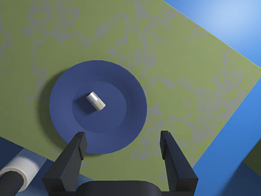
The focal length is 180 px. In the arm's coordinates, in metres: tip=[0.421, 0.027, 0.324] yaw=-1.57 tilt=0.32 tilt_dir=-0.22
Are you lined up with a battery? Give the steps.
Battery: at (95, 101)
Where the gripper would land: (119, 87)
Gap right in the image ≈ -0.064 m
Gap up in the image ≈ -0.031 m
Image right, in the arm's axes = (cos(yaw), sin(yaw)) = (cos(-1.57), sin(-1.57)) = (0.001, -1.000)
Image up, in the arm's axes = (-sin(yaw), cos(yaw)) = (1.000, 0.001)
Move = gap right × image right + gap up × image up = -0.064 × (0.001, -1.000) + (-0.031) × (1.000, 0.001) = (-0.031, 0.064) m
Target = tip + move = (0.421, 0.027) + (-0.031, 0.064) = (0.390, 0.091) m
Length of the move = √((-0.031)² + 0.064²) = 0.071 m
Lined up (within 0.02 m)? 0.071 ≥ 0.02, so no
